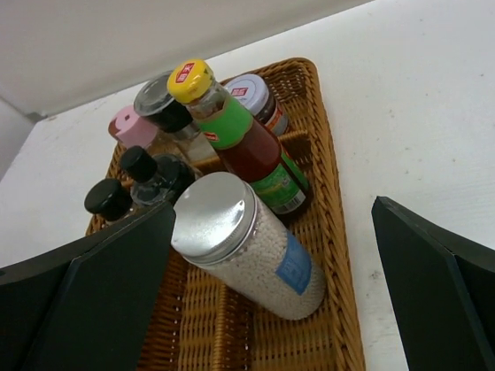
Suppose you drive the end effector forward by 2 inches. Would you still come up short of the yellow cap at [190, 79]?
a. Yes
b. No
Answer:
a
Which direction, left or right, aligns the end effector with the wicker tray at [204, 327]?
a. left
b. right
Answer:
a
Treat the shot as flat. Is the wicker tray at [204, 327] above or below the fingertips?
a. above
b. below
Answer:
b
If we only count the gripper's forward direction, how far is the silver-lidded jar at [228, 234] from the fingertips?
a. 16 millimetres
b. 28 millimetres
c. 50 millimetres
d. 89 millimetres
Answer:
a
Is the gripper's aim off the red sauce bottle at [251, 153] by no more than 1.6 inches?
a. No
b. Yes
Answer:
a
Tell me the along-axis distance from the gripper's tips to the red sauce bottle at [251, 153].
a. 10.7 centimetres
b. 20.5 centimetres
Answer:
a
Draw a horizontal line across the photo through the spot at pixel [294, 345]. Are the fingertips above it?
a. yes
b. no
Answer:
a
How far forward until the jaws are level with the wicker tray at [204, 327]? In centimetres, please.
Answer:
1.3 centimetres.
